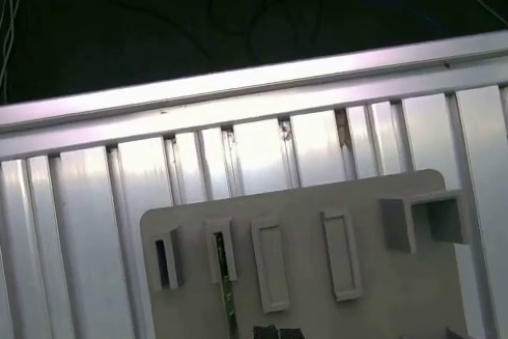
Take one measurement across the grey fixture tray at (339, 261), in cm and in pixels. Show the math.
True size: about 20.5 cm
Edge pixels: (156, 327), (459, 286)
Size in the image = sqrt((459 - 156)^2 + (327 - 286)^2) = 306 px
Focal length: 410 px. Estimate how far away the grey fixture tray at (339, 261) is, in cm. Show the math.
Distance from the camera = focal length * true size / size in the image = 410 * 20.5 / 306 = 27.5 cm
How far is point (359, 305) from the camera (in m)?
0.273
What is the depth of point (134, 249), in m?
0.279
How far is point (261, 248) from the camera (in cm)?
26.3
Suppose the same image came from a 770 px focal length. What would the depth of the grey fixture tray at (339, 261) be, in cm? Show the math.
Distance from the camera = focal length * true size / size in the image = 770 * 20.5 / 306 = 51.6 cm
